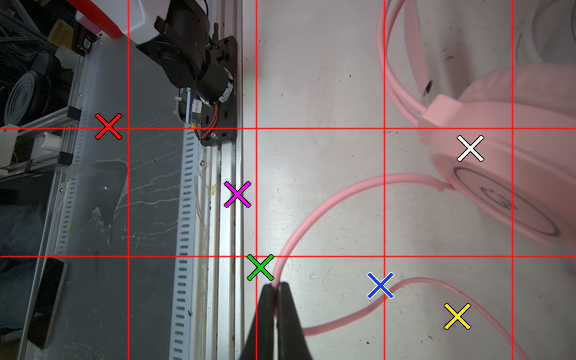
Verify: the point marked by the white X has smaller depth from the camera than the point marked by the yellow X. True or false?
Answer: true
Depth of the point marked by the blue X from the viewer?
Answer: 9.2 in
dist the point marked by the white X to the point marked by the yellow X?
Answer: 7.7 in
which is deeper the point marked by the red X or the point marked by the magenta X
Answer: the point marked by the red X
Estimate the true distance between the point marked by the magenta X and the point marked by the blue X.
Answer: 8.9 in
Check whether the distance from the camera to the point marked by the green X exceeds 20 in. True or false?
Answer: false
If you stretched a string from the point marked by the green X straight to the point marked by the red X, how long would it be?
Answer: 19.6 in
